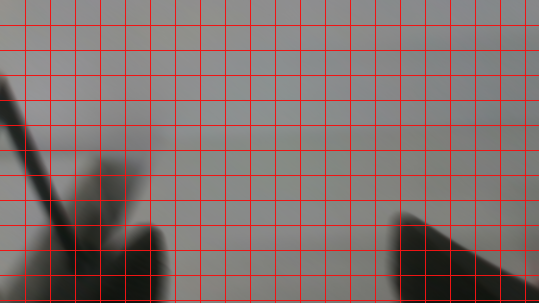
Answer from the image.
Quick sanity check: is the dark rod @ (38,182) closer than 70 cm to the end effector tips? yes
